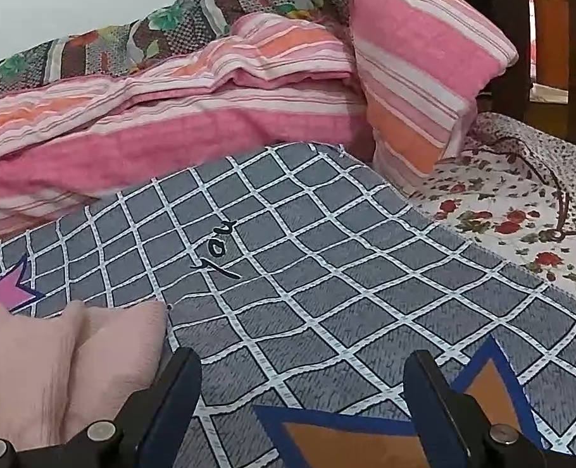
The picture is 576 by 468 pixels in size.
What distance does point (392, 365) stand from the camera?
0.190m

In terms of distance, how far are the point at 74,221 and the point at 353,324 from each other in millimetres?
341

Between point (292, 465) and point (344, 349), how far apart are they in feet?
0.262

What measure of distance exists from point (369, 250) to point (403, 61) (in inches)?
8.27

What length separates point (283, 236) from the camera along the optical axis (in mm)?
352

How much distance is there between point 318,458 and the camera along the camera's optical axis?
0.144 meters

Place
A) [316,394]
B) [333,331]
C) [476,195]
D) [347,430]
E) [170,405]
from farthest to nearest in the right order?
[476,195] > [333,331] > [316,394] > [347,430] > [170,405]

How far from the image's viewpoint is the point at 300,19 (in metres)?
0.507

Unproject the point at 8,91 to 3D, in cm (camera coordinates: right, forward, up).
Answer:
(-42.7, 45.6, 22.4)

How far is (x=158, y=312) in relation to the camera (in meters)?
0.243

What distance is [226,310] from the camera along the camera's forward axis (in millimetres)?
264

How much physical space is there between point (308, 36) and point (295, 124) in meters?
0.129

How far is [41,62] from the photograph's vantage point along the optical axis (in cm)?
49.4

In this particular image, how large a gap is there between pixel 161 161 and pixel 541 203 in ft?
1.348

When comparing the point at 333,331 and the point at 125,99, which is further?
the point at 125,99

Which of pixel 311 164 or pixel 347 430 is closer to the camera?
pixel 347 430

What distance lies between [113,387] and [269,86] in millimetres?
392

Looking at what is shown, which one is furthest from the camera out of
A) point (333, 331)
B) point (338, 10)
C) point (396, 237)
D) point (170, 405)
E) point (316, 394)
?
point (338, 10)

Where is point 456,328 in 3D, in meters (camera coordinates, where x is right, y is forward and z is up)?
(0.095, 0.203, -0.053)

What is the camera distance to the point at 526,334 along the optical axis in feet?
0.612

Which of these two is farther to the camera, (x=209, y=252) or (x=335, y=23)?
(x=335, y=23)

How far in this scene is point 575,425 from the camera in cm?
12.9

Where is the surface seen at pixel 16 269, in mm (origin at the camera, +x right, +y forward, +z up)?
(-311, 368, -35)
